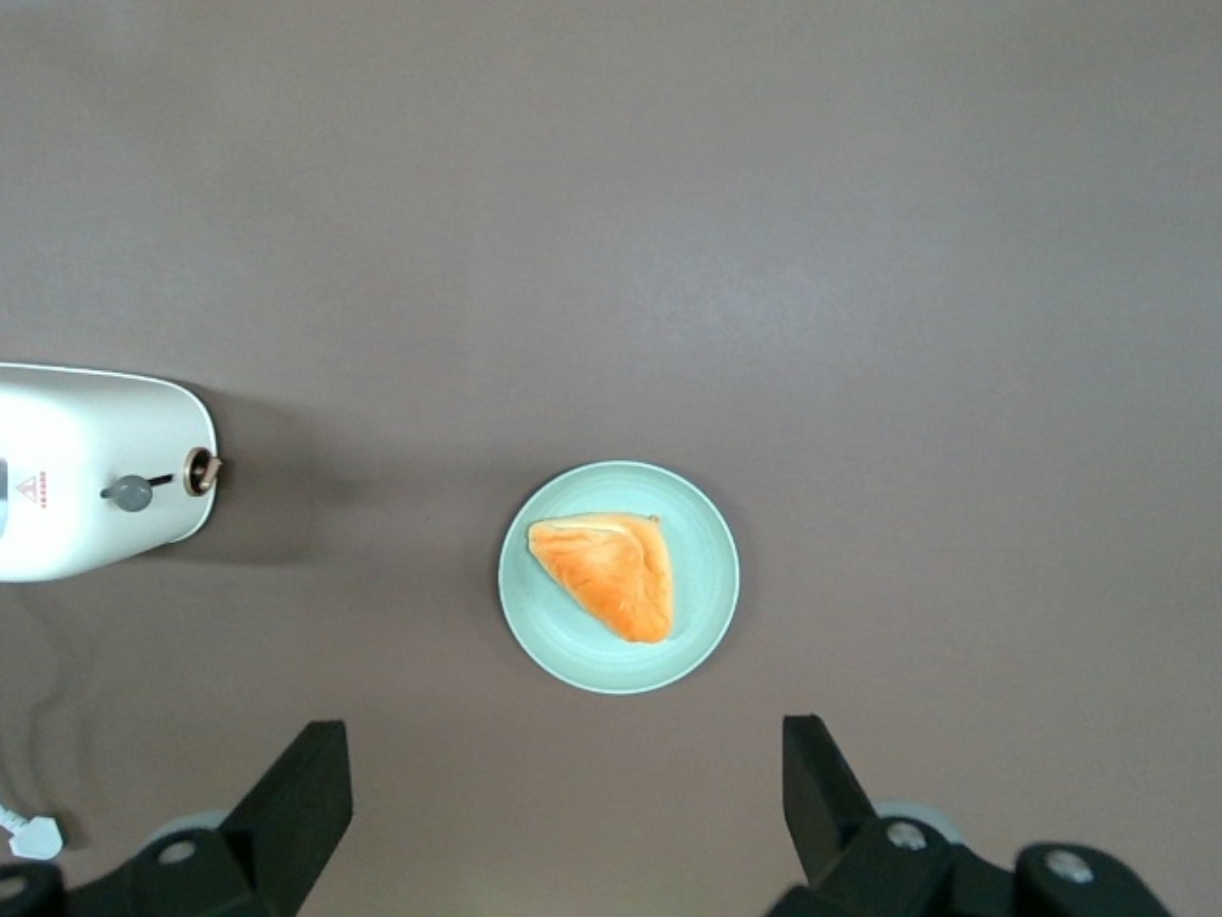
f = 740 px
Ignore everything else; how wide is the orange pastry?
Approx. 0.097m

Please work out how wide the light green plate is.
Approx. 0.200m

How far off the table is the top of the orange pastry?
Approx. 0.042m

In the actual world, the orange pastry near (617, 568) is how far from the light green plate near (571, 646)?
Approx. 0.091m

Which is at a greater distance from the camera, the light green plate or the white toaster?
The light green plate

